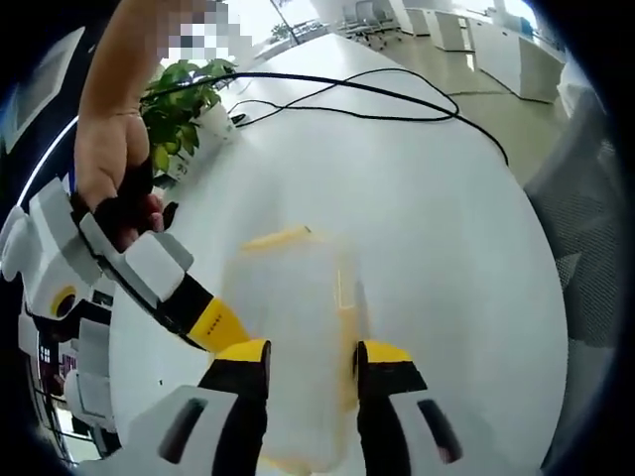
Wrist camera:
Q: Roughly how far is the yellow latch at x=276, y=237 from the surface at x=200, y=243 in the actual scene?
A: I'd say 17.1cm.
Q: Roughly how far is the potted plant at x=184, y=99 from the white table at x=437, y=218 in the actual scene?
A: I'd say 52.3cm.
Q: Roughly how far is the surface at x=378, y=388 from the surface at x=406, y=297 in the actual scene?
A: I'd say 11.9cm.
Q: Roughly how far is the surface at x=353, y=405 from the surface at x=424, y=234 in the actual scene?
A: I'd say 17.1cm.
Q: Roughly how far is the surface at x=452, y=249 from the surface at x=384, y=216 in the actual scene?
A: I'd say 7.8cm.
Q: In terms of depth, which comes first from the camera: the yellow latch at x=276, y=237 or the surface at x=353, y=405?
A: It looks like the surface at x=353, y=405 is nearer.
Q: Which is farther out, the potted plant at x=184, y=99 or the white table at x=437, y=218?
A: The farther one is the potted plant.
